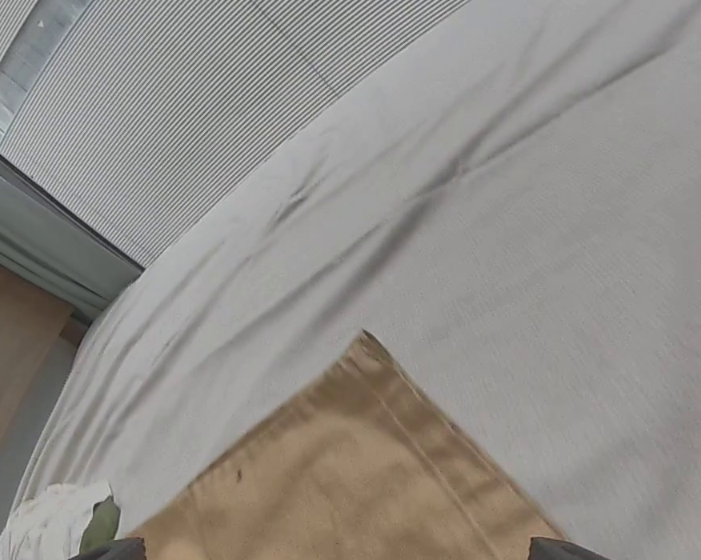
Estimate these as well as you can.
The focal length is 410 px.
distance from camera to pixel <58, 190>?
approx. 108.9 cm
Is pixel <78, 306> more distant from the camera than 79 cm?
yes
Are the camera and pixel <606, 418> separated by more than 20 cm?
no
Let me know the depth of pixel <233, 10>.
approx. 91.9 cm
